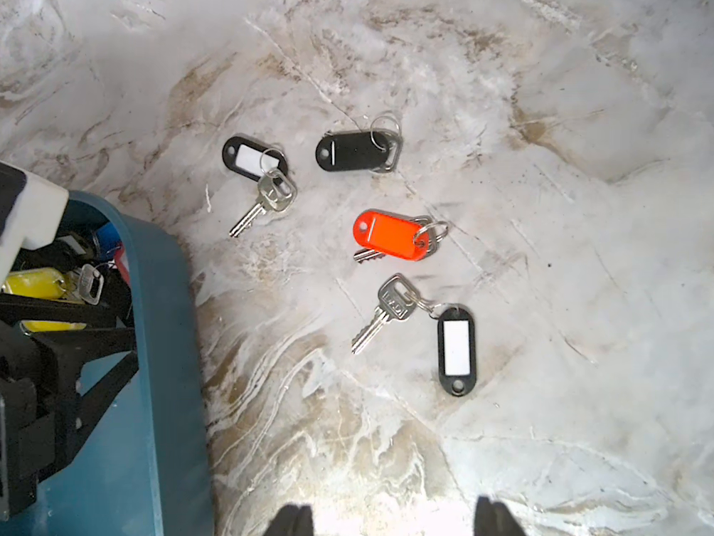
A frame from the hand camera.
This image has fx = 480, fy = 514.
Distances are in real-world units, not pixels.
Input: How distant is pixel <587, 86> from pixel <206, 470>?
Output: ~31.7 cm
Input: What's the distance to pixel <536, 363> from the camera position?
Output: ~26.8 cm
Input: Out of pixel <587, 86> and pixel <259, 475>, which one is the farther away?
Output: Pixel <259, 475>
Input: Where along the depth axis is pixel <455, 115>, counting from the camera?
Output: ~28.7 cm
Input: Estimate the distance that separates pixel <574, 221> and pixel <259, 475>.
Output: ~24.3 cm
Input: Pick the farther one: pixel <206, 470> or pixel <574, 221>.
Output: Pixel <206, 470>
